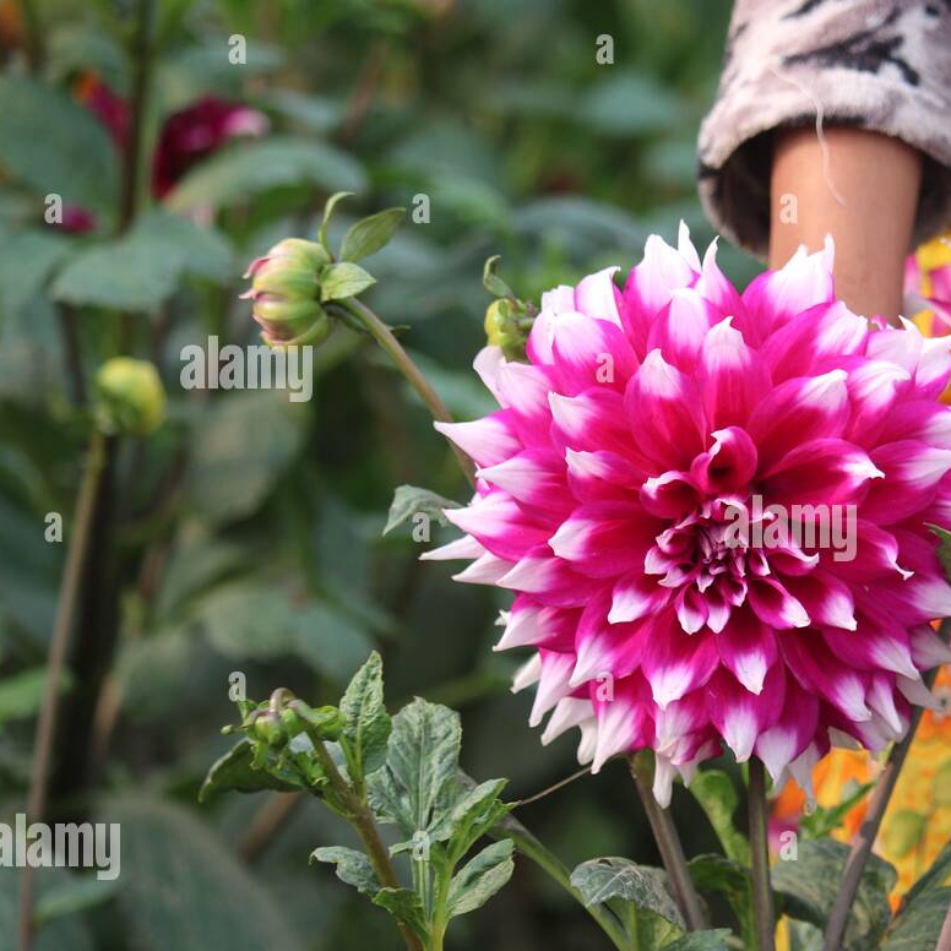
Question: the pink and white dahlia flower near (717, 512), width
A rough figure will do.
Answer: Around 16 centimetres.

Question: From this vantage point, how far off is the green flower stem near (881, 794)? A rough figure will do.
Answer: Around 83 centimetres.

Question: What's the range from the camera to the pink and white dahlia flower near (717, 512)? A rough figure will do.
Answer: Around 76 centimetres.

